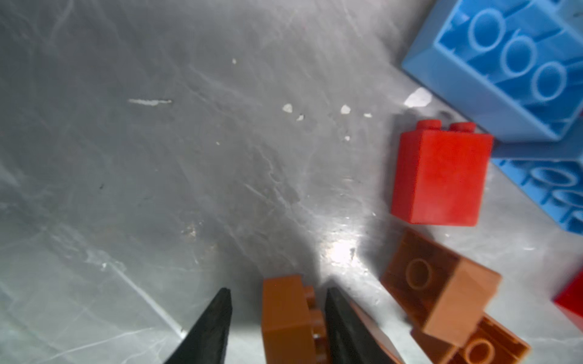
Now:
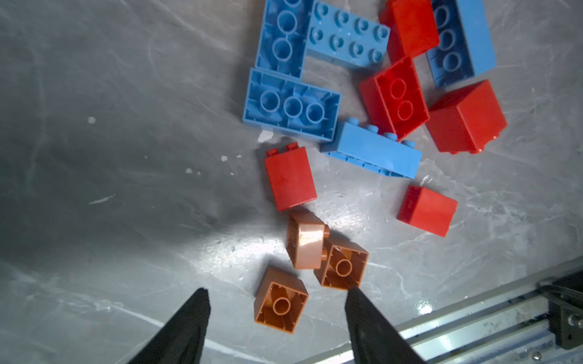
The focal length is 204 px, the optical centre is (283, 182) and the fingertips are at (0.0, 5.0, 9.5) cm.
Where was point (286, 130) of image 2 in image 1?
[492, 91]
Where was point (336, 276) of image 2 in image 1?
[463, 362]
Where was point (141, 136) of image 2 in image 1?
[239, 25]
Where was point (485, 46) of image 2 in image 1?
out of view
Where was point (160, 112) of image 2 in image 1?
[281, 2]
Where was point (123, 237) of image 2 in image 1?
[159, 171]
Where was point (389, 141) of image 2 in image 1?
out of view
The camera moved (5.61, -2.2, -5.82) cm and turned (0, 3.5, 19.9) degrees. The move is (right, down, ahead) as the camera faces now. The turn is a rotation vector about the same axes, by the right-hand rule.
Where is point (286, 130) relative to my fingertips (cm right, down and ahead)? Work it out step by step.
Match in image 1: (492, 91)
Lens distortion: small
With the camera's turn undone = (492, 91) rotated by (0, -3.5, -19.9) degrees = (428, 36)
Shift in x = 428 − 286 = 142 px
Pixels from centre = 428 − 283 = 145 px
Depth = (focal length × move right − pixels from centre × move ahead) / shift = (204 × 5.61 − 145 × (-5.82)) / 142 = (1144.44 − (-843.9)) / 142 = 1988.34 / 142 = 14.0 cm
Right of the camera ≈ 0.2 cm
Down from the camera ≈ -3.3 cm
Offset = (right, down, depth) − fingertips = (0.2, -3.3, 14.0) − (0.0, 5.0, 9.5) = (0.2, -8.3, 4.5) cm
Would the fingertips close on that exact spot? no
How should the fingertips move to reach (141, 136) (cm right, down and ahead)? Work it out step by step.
Match in image 1: (239, 25)
Lens distortion: small
With the camera's turn undone = (239, 25) rotated by (0, -3.5, -19.9) degrees = (174, 48)
Shift in y = 48 − 136 = -88 px
Pixels from centre = 48 − 182 = -134 px
Depth = (focal length × move down − pixels from centre × move ahead) / shift = (204 × (-2.2) − (-134) × (-5.82)) / (-88) = (-448.8 − 779.88) / (-88) = -1228.68 / (-88) = 14.0 cm
Right of the camera ≈ -9.8 cm
Down from the camera ≈ -3.0 cm
Offset = (right, down, depth) − fingertips = (-9.8, -3.0, 14.0) − (0.0, 5.0, 9.5) = (-9.8, -8.0, 4.5) cm
Would the fingertips close on that exact spot? no
